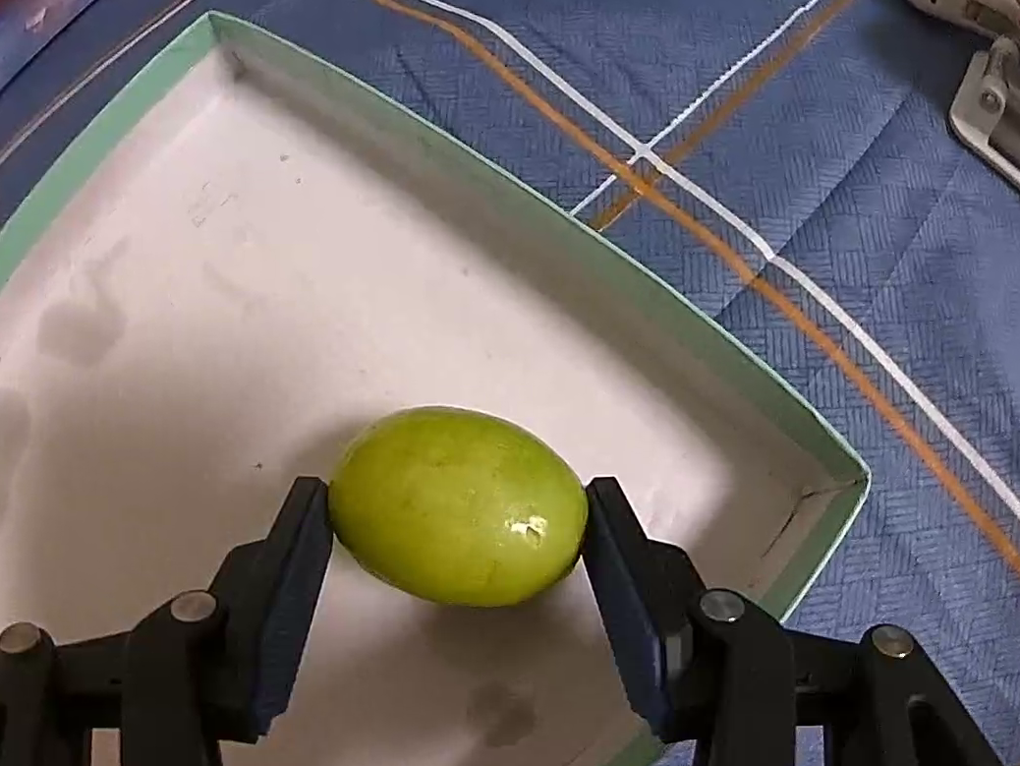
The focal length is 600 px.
Would the tray near [255, 263] have to move rightward in the picture to reach its centre?
Yes
To get the tray near [255, 263] out of the picture by the shortest sideways route, do I slide it right or left?
Left
